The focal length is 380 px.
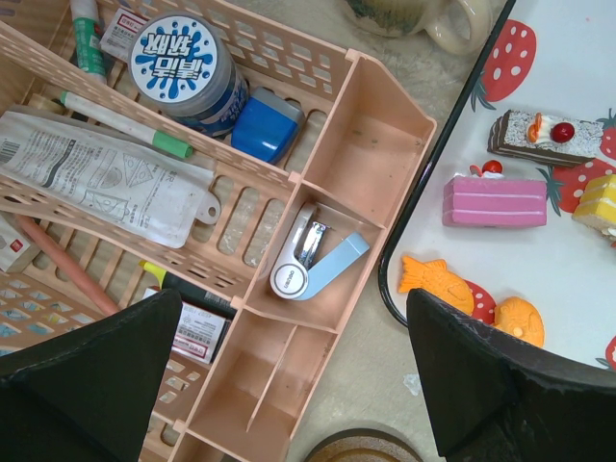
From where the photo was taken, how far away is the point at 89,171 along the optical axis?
283 mm

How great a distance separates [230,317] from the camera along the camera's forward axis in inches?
11.46

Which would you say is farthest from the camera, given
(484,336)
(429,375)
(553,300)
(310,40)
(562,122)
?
(553,300)

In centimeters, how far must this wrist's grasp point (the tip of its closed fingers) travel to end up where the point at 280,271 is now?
10.3

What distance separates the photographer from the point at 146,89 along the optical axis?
24.1 cm

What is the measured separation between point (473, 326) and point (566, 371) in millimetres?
32

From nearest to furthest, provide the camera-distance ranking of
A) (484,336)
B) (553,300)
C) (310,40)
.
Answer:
(484,336), (310,40), (553,300)

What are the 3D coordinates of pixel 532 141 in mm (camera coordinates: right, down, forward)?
(151, -64, 255)

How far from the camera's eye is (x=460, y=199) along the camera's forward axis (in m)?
0.266

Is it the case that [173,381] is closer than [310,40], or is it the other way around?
[310,40]

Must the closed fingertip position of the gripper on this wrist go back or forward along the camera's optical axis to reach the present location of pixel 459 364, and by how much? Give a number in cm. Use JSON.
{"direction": "back", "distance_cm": 5.1}

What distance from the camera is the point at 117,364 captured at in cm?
10.0

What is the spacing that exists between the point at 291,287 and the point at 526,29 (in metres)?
0.274

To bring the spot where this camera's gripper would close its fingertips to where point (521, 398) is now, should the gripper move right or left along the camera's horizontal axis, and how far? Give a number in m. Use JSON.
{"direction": "right", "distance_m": 0.047}

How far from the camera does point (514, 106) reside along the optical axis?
293mm

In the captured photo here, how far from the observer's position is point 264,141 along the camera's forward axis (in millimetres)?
282

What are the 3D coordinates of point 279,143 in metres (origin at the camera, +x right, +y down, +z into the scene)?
(-0.025, -0.068, 0.282)

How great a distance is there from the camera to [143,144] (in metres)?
0.307

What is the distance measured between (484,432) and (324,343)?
0.212 m

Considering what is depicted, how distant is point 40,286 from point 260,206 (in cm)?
19.6

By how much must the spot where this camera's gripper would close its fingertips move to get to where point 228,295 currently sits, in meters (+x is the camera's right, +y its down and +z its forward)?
(-0.041, 0.011, 0.071)

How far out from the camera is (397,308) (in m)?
0.283

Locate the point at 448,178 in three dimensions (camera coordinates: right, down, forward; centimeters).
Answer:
(10.6, -4.4, 29.3)

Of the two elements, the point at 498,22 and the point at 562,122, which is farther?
the point at 498,22

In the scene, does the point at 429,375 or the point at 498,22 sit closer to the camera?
the point at 429,375

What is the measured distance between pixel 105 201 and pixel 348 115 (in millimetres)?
192
